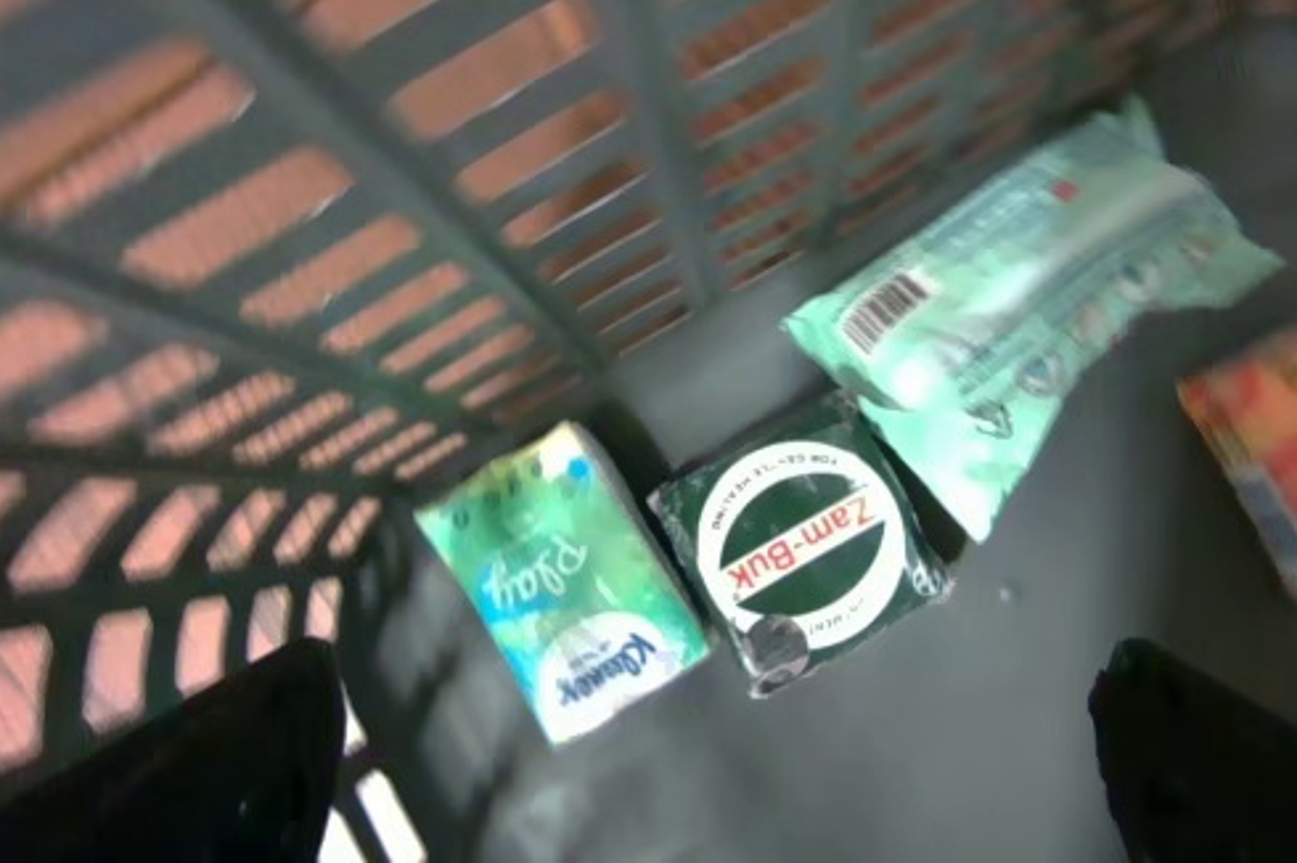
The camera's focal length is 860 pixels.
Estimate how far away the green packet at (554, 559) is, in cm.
23.1
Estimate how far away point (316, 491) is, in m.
0.209
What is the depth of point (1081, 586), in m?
0.253
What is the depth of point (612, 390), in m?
0.257
